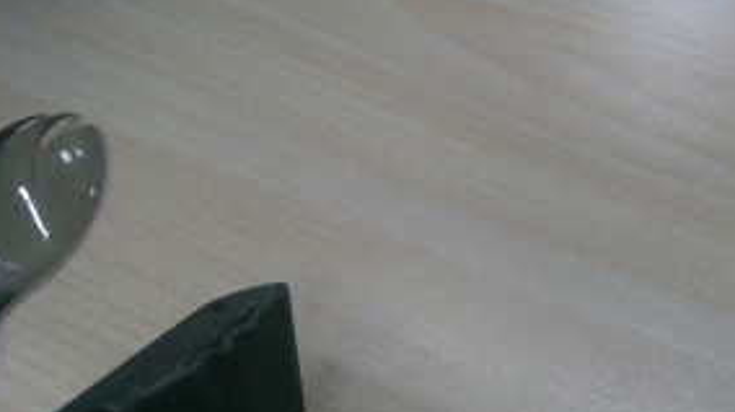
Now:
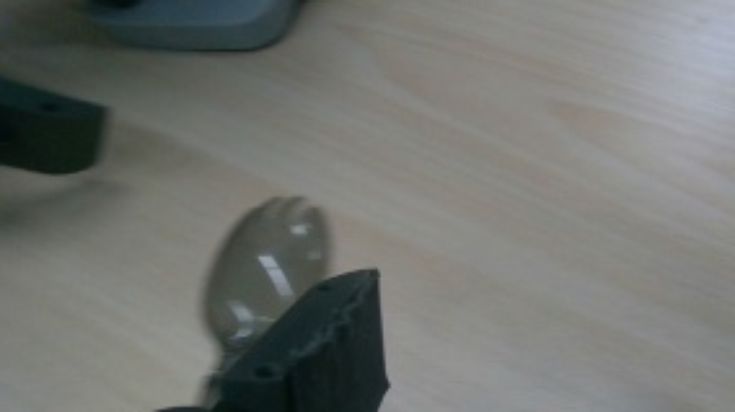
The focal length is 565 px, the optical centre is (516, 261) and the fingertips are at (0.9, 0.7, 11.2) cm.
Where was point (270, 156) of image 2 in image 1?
[37, 64]
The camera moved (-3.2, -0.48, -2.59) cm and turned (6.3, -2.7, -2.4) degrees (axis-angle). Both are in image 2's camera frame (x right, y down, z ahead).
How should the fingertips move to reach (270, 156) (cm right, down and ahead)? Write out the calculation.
Same point in image 1: (37, 64)
Lens distortion: small
With the camera's turn undone = (37, 64) rotated by (-6.3, 2.7, 2.4) degrees = (102, 119)
Shift in x = 102 − 270 = -168 px
Pixels from centre = 102 − 516 = -414 px
Depth = (focal length × move right − pixels from centre × move ahead) ÷ shift = (565 × (-3.2) − (-414) × (-2.59)) ÷ (-168) = (-1808 − 1072.26) ÷ (-168) = -2880.26 ÷ (-168) = 17.1 cm
Right of the camera = (x − centre x) × depth ÷ focal length = (270 − 516) × 17.1 ÷ 565 = -7.4 cm
Down from the camera = (y − centre y) × depth ÷ focal length = (156 − 261) × 17.1 ÷ 565 = -3.2 cm
Offset = (right, down, depth) − fingertips = (-7.4, -3.2, 17.1) − (0.9, 0.7, 11.2) = (-8.3, -3.9, 5.9) cm
If I closed now, would that point be between the fingertips? no
